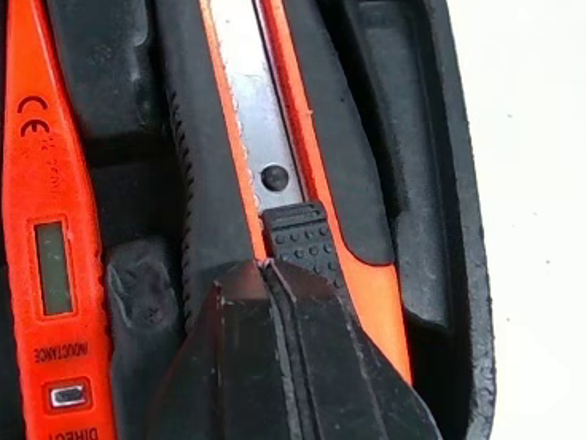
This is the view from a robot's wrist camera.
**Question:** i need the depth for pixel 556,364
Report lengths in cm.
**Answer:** 12.9 cm

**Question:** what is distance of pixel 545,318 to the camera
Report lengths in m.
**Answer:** 0.131 m

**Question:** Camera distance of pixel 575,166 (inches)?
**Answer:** 5.4 in

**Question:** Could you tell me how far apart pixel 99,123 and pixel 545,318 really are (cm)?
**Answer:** 9.4 cm

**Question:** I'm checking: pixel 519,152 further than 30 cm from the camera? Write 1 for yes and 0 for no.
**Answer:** 0

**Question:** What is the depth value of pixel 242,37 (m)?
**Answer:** 0.116 m

